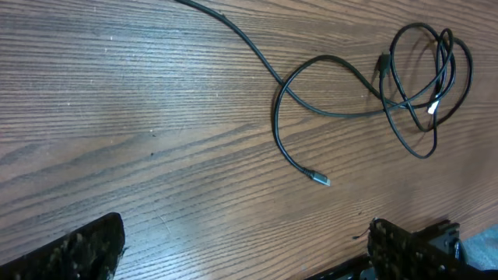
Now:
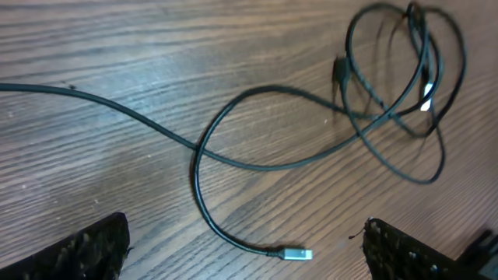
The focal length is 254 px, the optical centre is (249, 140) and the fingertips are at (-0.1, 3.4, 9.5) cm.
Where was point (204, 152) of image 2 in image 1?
[286, 88]
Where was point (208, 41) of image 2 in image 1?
[306, 13]
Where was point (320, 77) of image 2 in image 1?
[368, 64]
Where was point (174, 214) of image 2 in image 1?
[256, 121]
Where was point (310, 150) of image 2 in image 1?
[347, 112]
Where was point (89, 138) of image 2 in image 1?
[224, 52]
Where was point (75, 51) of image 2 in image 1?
out of view
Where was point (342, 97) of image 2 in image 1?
[380, 82]
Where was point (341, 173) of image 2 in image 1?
[362, 136]
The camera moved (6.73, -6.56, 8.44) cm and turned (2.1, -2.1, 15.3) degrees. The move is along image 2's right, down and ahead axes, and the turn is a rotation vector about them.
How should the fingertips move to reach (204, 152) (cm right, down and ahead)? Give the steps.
In image 1: (286, 88)
Lens distortion: small
Without the rotation = (286, 88) rotated by (-2.1, 2.1, -15.3) degrees = (281, 88)
Parallax in x = 281 − 204 = 77 px
Pixels from centre = 281 − 249 = 32 px
Depth = (focal length × move right − pixels from centre × move ahead) ÷ parallax = (254 × 6.73 − 32 × 8.44) ÷ 77 = (1709.42 − 270.08) ÷ 77 = 1439.34 ÷ 77 = 18.7 cm
Right of the camera = (x − centre x) × depth ÷ focal length = (204 − 249) × 18.7 ÷ 254 = -3.3 cm
Down from the camera = (y − centre y) × depth ÷ focal length = (152 − 140) × 18.7 ÷ 254 = 0.9 cm
From the fingertips = (right, down, depth) − fingertips = (-3.3, 0.9, 18.7) − (-0.1, 3.4, 9.5) = (-3.2, -2.5, 9.2) cm
If I closed now, would that point be between the fingertips? no
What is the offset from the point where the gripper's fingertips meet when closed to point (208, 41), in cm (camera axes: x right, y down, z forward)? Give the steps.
In image 1: (306, 13)
Lens distortion: small
Without the rotation = (306, 13) rotated by (-2.1, 2.1, -15.3) degrees = (281, 12)
Parallax in x = 281 − 208 = 73 px
Pixels from centre = 281 − 249 = 32 px
Depth = (focal length × move right − pixels from centre × move ahead) ÷ parallax = (254 × 6.73 − 32 × 8.44) ÷ 73 = (1709.42 − 270.08) ÷ 73 = 1439.34 ÷ 73 = 19.7 cm
Right of the camera = (x − centre x) × depth ÷ focal length = (208 − 249) × 19.7 ÷ 254 = -3.2 cm
Down from the camera = (y − centre y) × depth ÷ focal length = (41 − 140) × 19.7 ÷ 254 = -7.7 cm
From the fingertips = (right, down, depth) − fingertips = (-3.2, -7.7, 19.7) − (-0.1, 3.4, 9.5) = (-3.1, -11.1, 10.2) cm
If I closed now, would that point be between the fingertips? no
